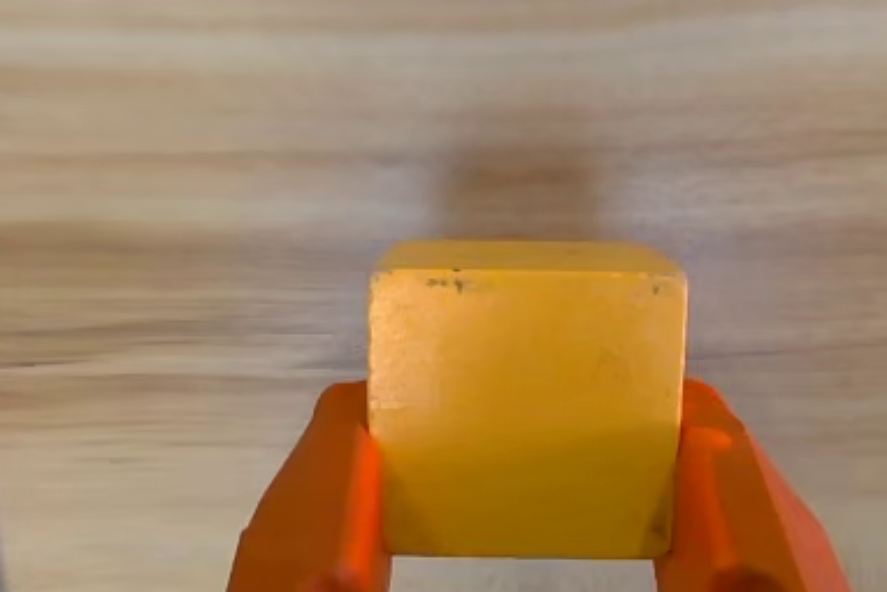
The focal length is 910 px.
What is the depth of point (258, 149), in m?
0.179
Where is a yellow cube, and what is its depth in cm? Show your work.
Position in the image: (523, 358)
Edges: (371, 397), (679, 401)
Size in pixels = √((679 - 371)² + (401 - 397)²) = 308 px
Actual size ≈ 4.0 cm
Depth = focal length · actual size / size in pixels = 910 · 4.0 / 308 = 11.8 cm
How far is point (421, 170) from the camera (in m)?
0.178
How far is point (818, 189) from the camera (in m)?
0.176
